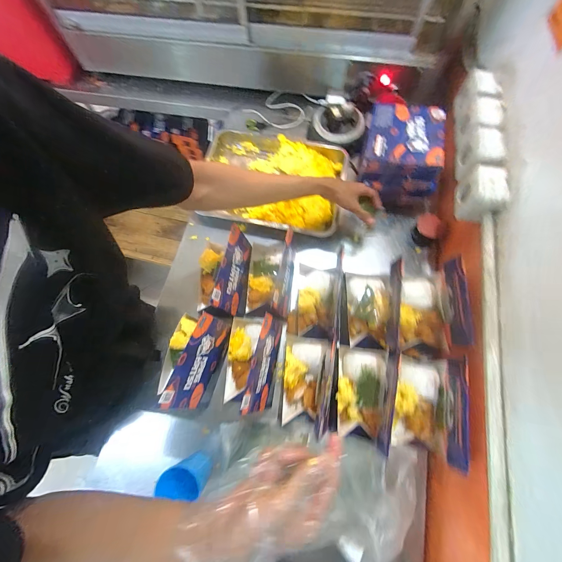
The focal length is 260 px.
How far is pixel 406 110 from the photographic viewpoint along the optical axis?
0.616 metres

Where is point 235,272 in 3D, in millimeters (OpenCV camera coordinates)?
(-98, -19, 560)

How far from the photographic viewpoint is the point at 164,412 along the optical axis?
56.8cm

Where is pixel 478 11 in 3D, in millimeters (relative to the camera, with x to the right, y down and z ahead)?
(460, -628, 603)

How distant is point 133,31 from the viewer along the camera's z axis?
2.431 ft

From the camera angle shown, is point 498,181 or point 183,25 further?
point 183,25

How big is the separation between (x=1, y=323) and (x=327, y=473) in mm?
339

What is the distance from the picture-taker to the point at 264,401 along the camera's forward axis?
0.501 m

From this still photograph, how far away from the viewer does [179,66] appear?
0.807 meters

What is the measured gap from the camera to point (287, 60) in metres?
0.727

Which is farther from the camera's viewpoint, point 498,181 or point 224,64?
point 224,64

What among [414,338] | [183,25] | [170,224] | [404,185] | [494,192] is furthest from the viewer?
[170,224]

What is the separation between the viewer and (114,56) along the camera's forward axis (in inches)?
31.68

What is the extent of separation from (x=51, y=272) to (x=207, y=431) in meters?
0.438

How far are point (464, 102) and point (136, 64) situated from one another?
0.943 m

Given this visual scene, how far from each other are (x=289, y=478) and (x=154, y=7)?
107.9 cm

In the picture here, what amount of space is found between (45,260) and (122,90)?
91.9 cm

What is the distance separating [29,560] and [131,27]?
1119mm

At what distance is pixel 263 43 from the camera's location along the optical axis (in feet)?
2.319

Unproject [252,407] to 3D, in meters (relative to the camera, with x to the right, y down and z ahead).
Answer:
(-0.053, 0.237, 0.486)

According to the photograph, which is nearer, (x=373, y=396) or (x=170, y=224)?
(x=373, y=396)

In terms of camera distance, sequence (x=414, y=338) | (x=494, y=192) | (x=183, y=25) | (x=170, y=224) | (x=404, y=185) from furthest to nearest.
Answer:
(x=170, y=224), (x=183, y=25), (x=404, y=185), (x=414, y=338), (x=494, y=192)

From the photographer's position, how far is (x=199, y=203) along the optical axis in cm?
42.9
